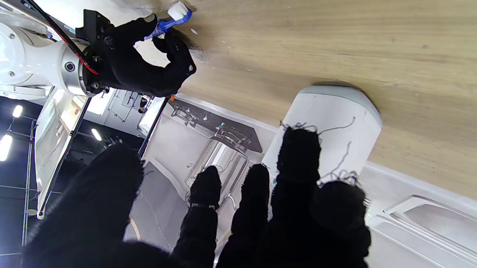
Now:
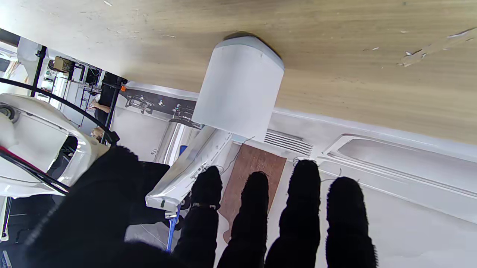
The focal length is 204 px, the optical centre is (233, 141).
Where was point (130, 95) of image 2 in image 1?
[177, 106]
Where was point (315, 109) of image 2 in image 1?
[385, 162]
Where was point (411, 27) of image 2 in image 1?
out of view
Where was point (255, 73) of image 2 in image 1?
[354, 133]
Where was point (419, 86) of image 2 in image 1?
out of view
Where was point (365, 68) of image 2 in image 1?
out of view
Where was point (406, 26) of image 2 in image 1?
out of view
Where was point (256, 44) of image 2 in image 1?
[361, 99]
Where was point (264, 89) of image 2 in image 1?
[360, 151]
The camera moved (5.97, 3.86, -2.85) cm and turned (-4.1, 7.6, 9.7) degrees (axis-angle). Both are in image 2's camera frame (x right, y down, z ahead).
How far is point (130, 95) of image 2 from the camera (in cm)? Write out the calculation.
In image 1: (177, 106)
Lens distortion: small
Corrected for the turn = (177, 106) rotated by (4.1, -7.6, -9.7) degrees = (139, 102)
Disparity in x = 139 − 130 = 9 px, too small to triangulate
Estimated depth ≈ 104.5 cm
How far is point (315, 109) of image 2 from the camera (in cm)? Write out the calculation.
In image 1: (385, 162)
Lens distortion: small
Corrected for the turn = (385, 162) rotated by (4.1, -7.6, -9.7) degrees = (347, 125)
Disparity in x = 347 − 315 = 32 px
Pixels from centre = 347 − 233 = 114 px
Depth = (focal length × move right − pixels from centre × move ahead) ÷ disparity = (204 × 5.97 − 114 × (-2.85)) ÷ 32 = (1217.88 − (-324.9)) ÷ 32 = 1542.78 ÷ 32 = 48.2 cm
